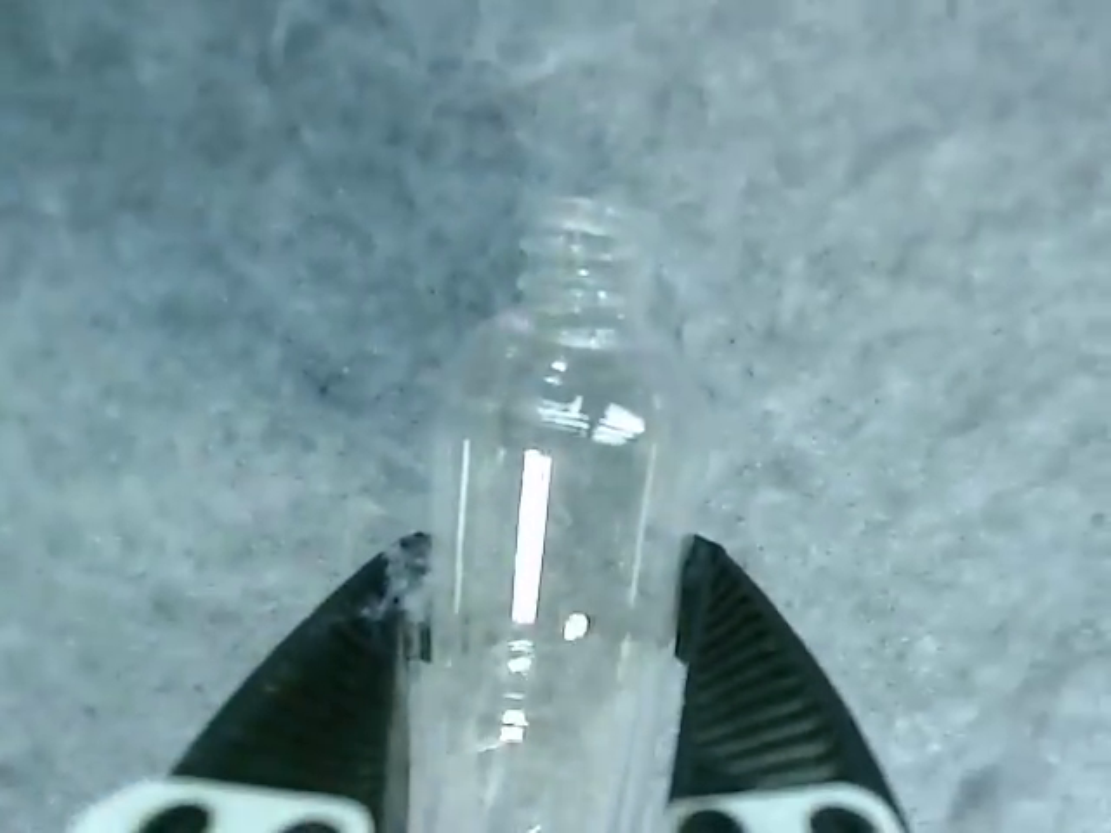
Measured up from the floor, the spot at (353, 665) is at 4.5 centimetres.
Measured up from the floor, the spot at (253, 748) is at 5.9 centimetres.
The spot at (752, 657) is 4.3 centimetres above the floor.
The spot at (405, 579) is 2.8 centimetres above the floor.
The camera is 12.4 centimetres above the floor.
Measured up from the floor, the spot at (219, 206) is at 0.0 centimetres.
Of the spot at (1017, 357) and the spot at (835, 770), the spot at (835, 770) is higher.
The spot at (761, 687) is 4.8 centimetres above the floor.
